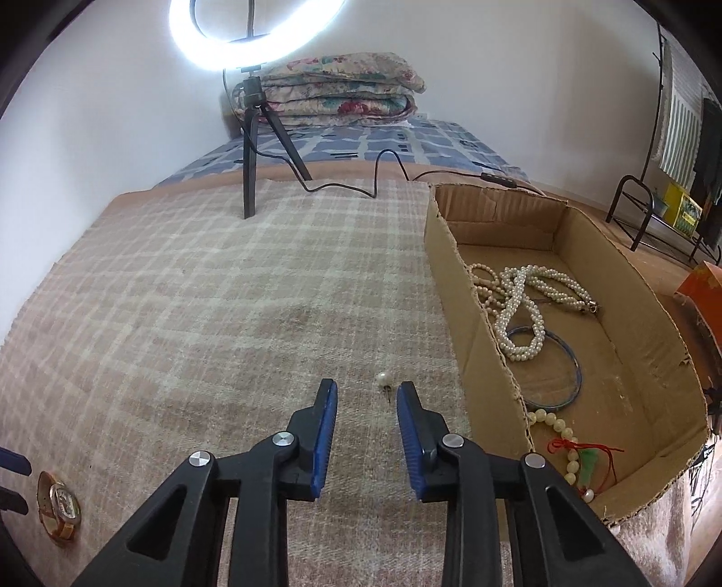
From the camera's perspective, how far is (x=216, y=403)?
0.496ft

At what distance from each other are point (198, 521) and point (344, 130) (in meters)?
1.02

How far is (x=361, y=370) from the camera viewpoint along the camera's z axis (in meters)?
0.17

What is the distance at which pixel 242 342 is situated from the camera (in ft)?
0.60

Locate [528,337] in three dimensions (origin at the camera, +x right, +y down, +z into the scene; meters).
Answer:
(0.121, 0.017, 0.178)

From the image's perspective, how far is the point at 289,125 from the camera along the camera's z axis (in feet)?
2.93

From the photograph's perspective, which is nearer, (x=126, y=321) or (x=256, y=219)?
(x=126, y=321)

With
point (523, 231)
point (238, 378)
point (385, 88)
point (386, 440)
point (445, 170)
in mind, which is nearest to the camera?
point (386, 440)

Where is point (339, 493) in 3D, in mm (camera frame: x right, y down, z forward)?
(-12, 91, 119)

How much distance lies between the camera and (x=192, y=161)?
73.7 cm

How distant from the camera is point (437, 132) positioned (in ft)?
2.95

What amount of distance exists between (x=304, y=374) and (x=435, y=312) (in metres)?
0.10

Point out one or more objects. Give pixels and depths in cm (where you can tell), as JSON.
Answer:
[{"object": "metal rack", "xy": [650, 208]}, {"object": "cardboard box", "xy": [456, 289], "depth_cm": 15.9}, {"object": "black tripod", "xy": [251, 149], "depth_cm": 30.3}, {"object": "pearl stud earring", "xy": [384, 380], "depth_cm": 16.1}, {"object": "blue bangle", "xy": [569, 384]}, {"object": "bead bracelet", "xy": [566, 440]}]

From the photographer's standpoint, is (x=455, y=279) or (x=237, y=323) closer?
(x=455, y=279)

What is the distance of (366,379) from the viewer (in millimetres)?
165

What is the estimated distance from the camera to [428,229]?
23.0 cm

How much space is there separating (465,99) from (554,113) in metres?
0.57

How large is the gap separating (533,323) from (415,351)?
98mm
